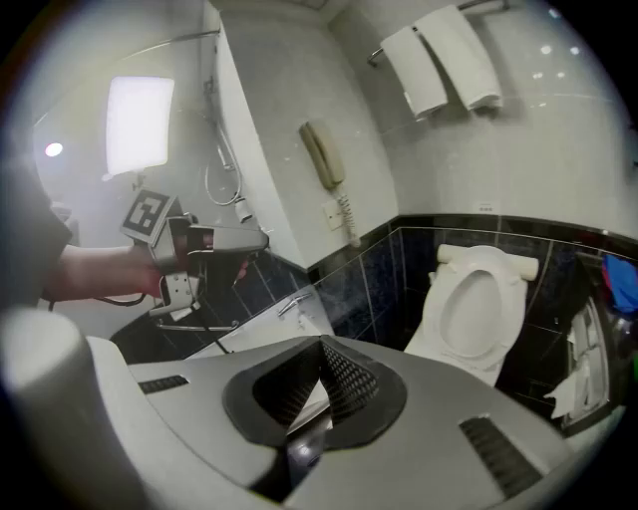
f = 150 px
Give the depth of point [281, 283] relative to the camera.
1221 millimetres.

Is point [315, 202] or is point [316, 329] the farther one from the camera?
Point [316, 329].

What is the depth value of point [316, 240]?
477 millimetres.

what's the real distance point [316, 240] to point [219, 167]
736 millimetres.

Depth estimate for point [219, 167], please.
674 millimetres.

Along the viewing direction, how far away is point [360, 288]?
637 millimetres.

